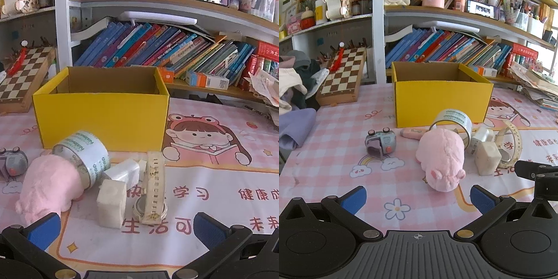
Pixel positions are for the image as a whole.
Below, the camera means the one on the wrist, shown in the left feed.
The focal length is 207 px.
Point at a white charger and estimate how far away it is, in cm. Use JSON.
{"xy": [123, 172], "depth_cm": 28.8}
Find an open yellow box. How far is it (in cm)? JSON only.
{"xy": [102, 116], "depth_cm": 34.5}
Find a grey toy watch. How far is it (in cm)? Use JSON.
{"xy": [11, 164], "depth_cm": 30.9}
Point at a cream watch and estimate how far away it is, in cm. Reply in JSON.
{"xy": [154, 186], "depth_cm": 22.6}
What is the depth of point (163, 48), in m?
0.603
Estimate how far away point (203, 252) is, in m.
0.235
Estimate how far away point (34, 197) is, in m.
0.222
